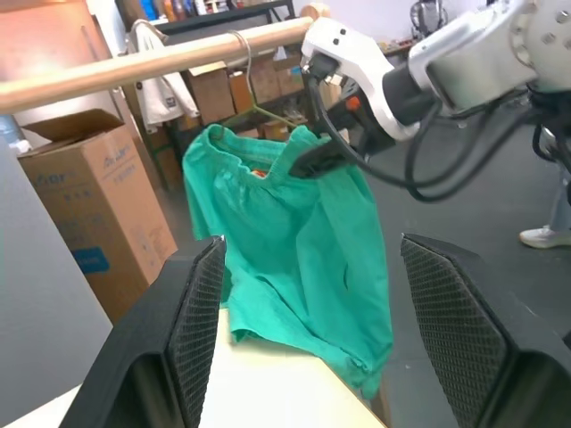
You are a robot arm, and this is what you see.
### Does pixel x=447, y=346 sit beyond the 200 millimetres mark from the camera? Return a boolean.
False

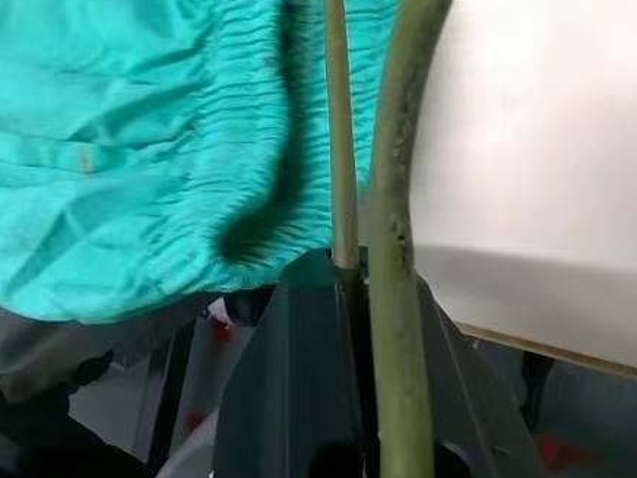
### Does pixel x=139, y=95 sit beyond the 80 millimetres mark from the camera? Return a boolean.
True

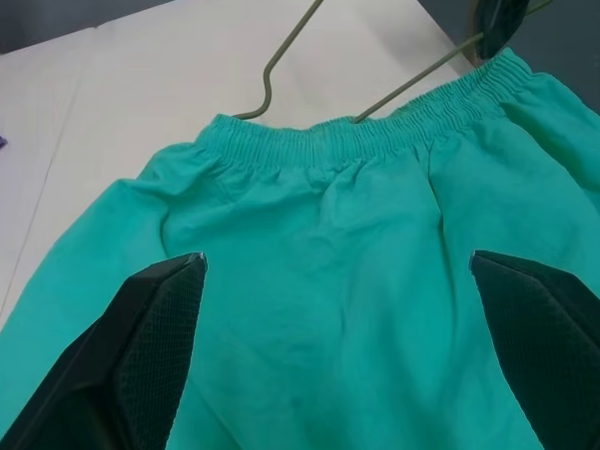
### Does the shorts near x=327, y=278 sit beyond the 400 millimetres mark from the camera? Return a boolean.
False

